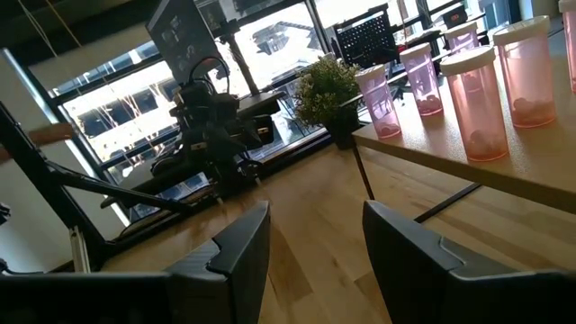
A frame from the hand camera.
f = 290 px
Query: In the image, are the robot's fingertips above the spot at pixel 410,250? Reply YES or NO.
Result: YES.
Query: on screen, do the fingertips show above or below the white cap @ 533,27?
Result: Below.
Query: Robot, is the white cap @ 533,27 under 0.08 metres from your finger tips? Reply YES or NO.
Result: NO.
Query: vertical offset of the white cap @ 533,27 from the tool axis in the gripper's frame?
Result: Up: 0.069 metres.
